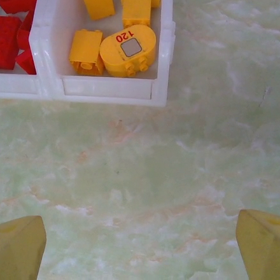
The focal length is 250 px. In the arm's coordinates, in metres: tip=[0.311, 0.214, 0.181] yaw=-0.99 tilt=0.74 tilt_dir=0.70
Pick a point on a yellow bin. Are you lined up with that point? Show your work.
Yellow bin: at (162, 51)
Spot straight below the gripper: (157, 212)
Offset right in the picture: about 0.014 m
Offset up in the picture: about 0.138 m
Picture right, in the arm's axes = (cos(yaw), sin(yaw)) = (cos(-0.99), sin(-0.99)) = (0.549, -0.836)
Picture up, in the arm's axes = (-sin(yaw), cos(yaw)) = (0.836, 0.549)
Move = offset right * picture right + offset up * picture up = 0.014 * (0.549, -0.836) + 0.138 * (0.836, 0.549) = (0.123, 0.064) m
New position = tip + move = (0.311, 0.214) + (0.123, 0.064) = (0.434, 0.278) m
Length of the move = sqrt(0.123^2 + 0.064^2) = 0.139 m
Lined up (within 0.02 m)? 0.139 >= 0.02, so no
